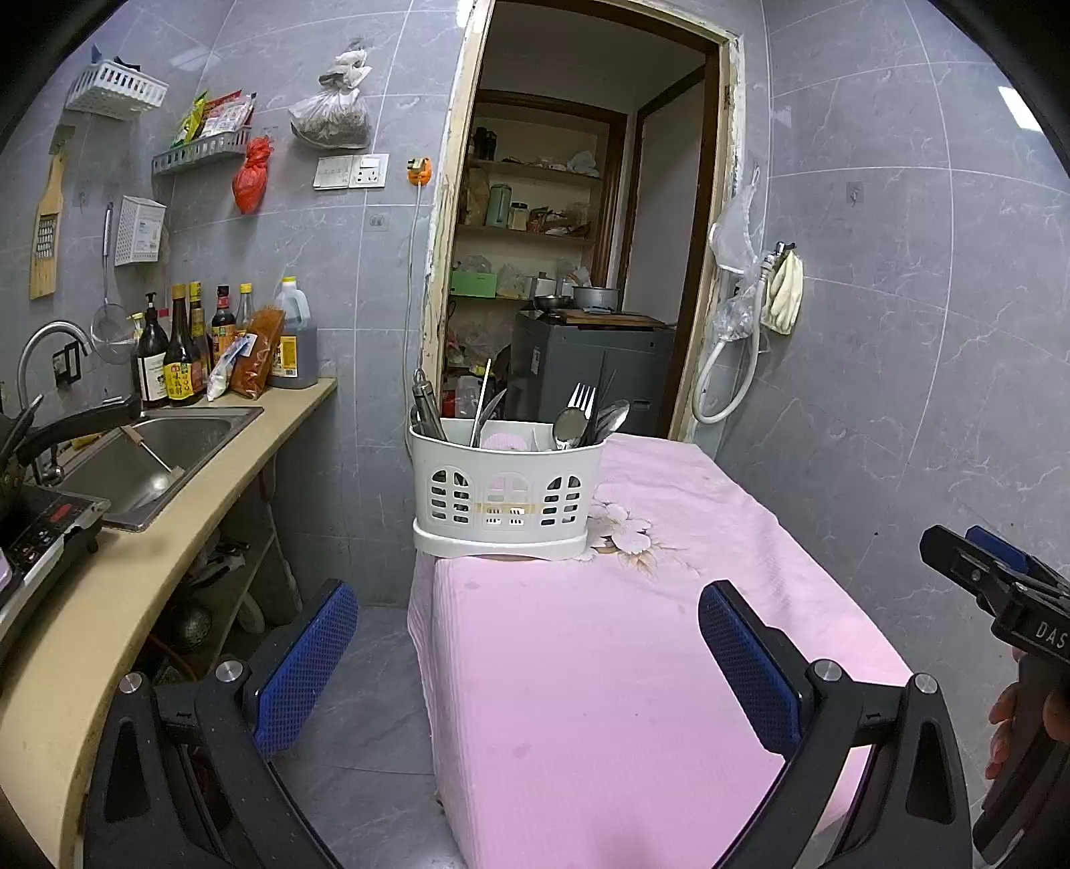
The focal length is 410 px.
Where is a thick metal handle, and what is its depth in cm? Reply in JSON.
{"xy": [425, 408], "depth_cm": 36.2}
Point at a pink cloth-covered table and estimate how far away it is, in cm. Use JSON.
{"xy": [602, 668], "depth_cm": 30.0}
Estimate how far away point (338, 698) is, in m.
0.876
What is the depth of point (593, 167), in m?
1.772
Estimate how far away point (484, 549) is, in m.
0.404
